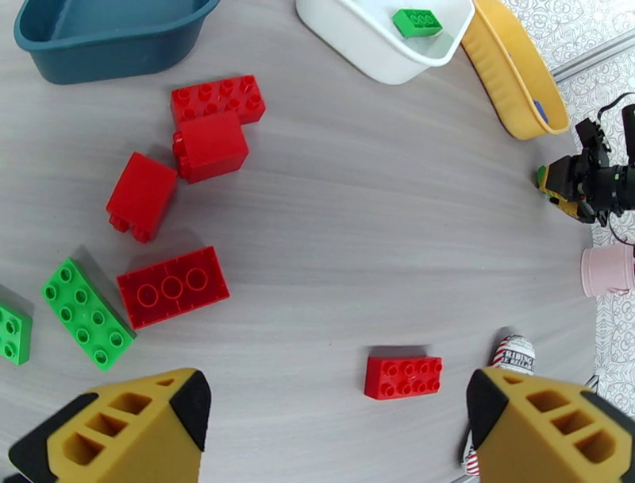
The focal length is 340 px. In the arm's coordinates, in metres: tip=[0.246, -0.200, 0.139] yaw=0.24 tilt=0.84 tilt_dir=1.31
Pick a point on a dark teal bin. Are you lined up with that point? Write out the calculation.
Dark teal bin: at (104, 36)
Going straight down, the gripper lands at: (235, 351)
Gap right in the picture ≈ -0.114 m
Gap up in the picture ≈ 0.165 m
Picture right, in the arm's axes = (cos(yaw), sin(yaw)) = (cos(0.24), sin(0.24)) = (0.971, 0.238)
Picture up, in the arm's axes = (-sin(yaw), cos(yaw)) = (-0.238, 0.971)
Move = gap right × picture right + gap up × picture up = -0.114 × (0.971, 0.238) + 0.165 × (-0.238, 0.971) = (-0.150, 0.133) m
Target = tip + move = (0.246, -0.200) + (-0.150, 0.133) = (0.096, -0.067) m
Length of the move = √((-0.150)² + 0.133²) = 0.200 m
Lined up (within 0.02 m)? 0.200 ≥ 0.02, so no
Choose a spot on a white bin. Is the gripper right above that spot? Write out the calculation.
White bin: at (373, 44)
Going straight down, the gripper lands at: (235, 351)
Gap right in the picture ≈ 0.080 m
Gap up in the picture ≈ 0.238 m
Picture right, in the arm's axes = (cos(yaw), sin(yaw)) = (cos(0.24), sin(0.24)) = (0.971, 0.238)
Picture up, in the arm's axes = (-sin(yaw), cos(yaw)) = (-0.238, 0.971)
Move = gap right × picture right + gap up × picture up = 0.080 × (0.971, 0.238) + 0.238 × (-0.238, 0.971) = (0.021, 0.250) m
Target = tip + move = (0.246, -0.200) + (0.021, 0.250) = (0.267, 0.050) m
Length of the move = √(0.021² + 0.250²) = 0.251 m
Lined up (within 0.02 m)? 0.251 ≥ 0.02, so no
